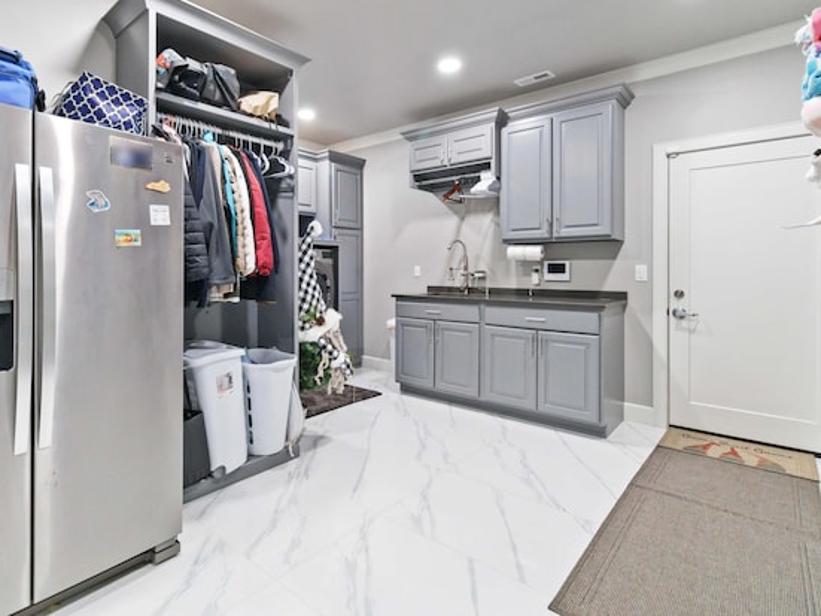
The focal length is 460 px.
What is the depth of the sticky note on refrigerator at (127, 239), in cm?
170.0
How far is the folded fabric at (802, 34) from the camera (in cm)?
144.3
